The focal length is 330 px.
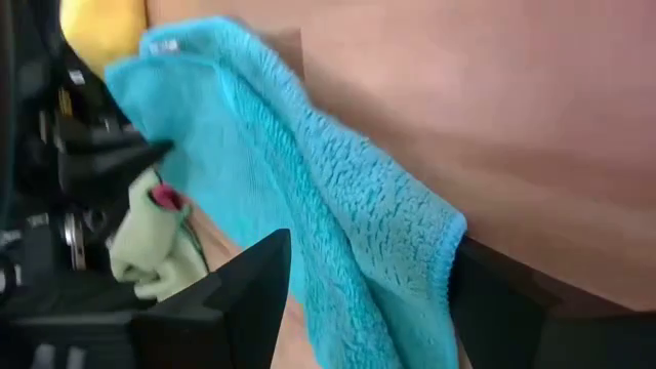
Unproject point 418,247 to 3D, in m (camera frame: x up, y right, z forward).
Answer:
(-0.018, 0.025, 0.099)

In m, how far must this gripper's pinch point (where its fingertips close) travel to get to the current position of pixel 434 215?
0.024

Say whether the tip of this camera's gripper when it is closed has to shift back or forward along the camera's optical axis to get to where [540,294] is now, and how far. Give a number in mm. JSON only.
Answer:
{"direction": "back", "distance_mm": 47}

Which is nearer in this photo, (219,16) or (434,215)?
(434,215)

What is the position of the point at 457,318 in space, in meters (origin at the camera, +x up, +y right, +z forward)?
(-0.035, 0.033, 0.089)

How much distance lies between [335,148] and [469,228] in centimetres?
5.1

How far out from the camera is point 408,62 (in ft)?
0.339

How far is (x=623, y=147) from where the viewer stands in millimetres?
69

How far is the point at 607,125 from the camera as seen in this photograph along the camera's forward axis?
0.230 ft

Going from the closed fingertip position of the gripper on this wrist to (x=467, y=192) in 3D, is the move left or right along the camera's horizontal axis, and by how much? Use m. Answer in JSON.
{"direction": "right", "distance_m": 0.030}

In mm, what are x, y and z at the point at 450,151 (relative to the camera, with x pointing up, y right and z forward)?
(11, 36, 101)

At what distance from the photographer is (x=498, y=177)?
0.301ft

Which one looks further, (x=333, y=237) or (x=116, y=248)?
(x=116, y=248)

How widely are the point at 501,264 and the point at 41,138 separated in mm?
276

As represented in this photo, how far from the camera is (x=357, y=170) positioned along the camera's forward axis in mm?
112

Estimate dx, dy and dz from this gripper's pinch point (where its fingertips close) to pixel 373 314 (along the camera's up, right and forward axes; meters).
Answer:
(-0.028, 0.004, 0.012)

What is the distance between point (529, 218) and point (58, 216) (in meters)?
0.264

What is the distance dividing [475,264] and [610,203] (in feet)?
0.106

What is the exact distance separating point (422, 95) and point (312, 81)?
0.057m

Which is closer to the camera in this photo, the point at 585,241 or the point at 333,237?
the point at 585,241

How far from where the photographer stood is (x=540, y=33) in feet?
0.245

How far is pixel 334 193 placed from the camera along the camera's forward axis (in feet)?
0.383

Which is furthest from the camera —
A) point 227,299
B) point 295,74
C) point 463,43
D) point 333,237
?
point 295,74

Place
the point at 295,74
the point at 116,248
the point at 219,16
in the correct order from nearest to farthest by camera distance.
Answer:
the point at 295,74
the point at 219,16
the point at 116,248

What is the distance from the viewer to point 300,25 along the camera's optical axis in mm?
138

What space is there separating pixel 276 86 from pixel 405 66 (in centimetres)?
5.7

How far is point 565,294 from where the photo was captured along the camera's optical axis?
62 mm
